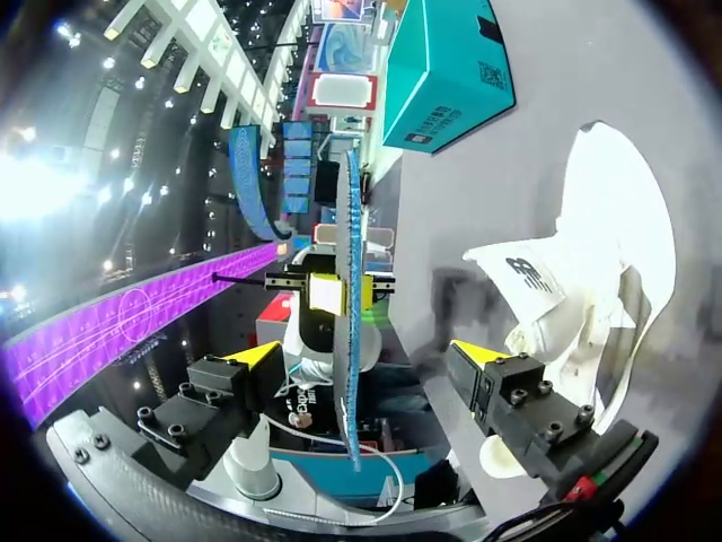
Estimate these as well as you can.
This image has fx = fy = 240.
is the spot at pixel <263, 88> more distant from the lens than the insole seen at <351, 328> yes
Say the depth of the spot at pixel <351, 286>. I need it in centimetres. 11.2 cm
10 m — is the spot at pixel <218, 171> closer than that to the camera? yes
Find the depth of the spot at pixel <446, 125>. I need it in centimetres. 38.4 cm
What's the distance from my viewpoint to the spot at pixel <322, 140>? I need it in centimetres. 681.8 cm
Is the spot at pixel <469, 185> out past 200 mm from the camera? yes
